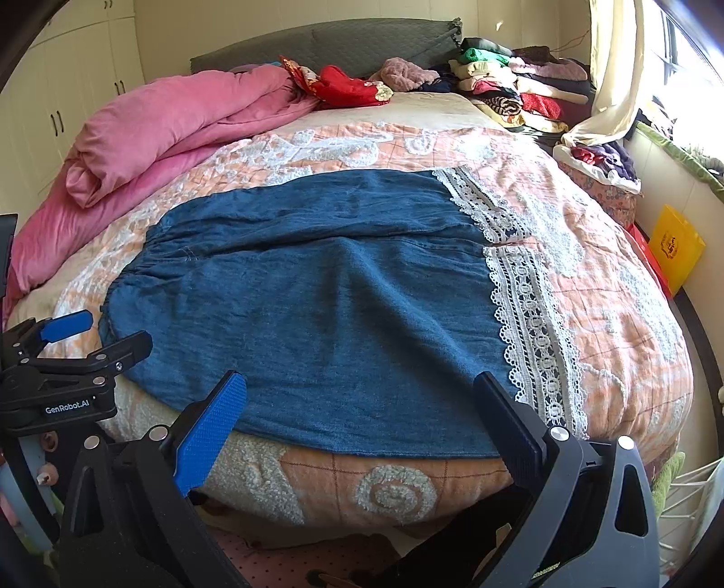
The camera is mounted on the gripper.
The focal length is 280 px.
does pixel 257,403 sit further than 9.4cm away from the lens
yes
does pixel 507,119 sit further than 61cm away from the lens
yes
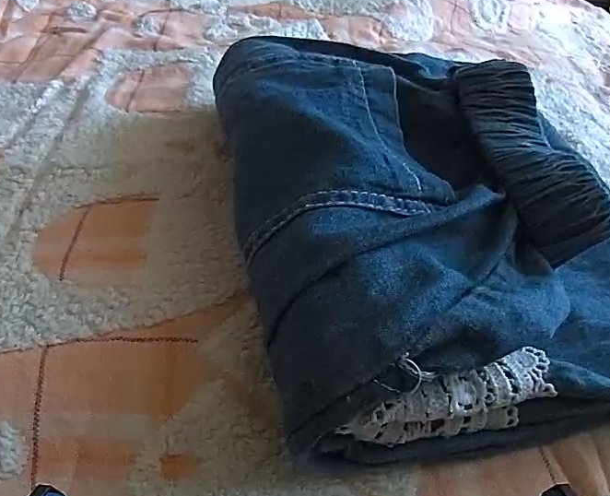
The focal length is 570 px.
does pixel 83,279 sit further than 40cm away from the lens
no
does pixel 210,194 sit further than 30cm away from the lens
no
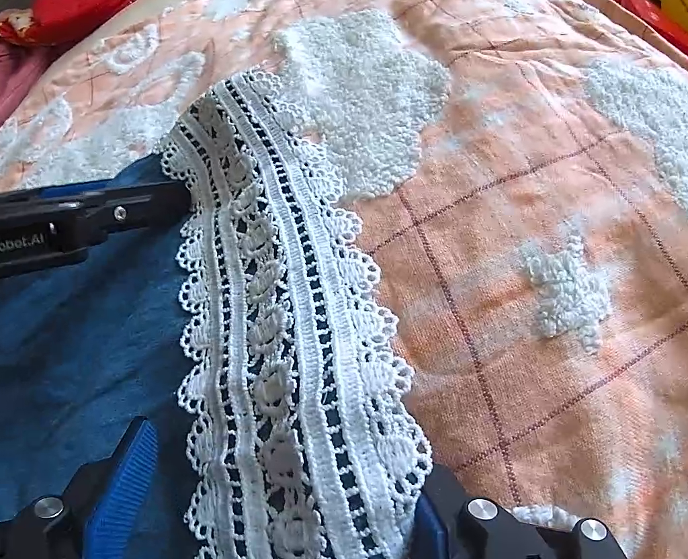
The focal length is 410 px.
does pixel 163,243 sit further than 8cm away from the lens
yes
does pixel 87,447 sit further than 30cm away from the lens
no
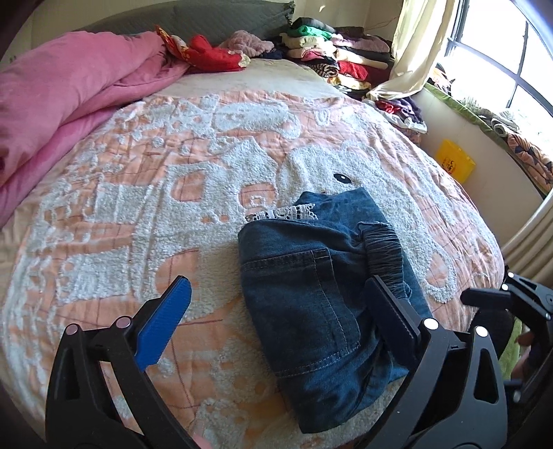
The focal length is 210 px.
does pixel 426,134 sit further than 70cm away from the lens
yes
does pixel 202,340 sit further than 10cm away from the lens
yes
